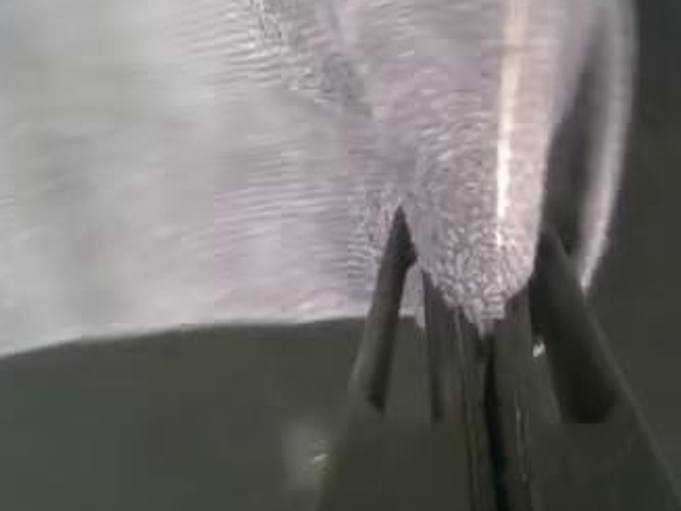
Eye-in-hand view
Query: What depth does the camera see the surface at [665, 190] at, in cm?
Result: Around 19.4 cm
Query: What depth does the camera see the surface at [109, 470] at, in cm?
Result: Around 22.6 cm
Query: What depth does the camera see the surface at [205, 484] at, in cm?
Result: Around 23.1 cm
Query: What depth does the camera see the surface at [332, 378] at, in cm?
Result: Around 21.6 cm
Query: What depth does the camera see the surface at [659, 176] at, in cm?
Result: Around 19.2 cm
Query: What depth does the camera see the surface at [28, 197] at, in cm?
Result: Around 19.1 cm
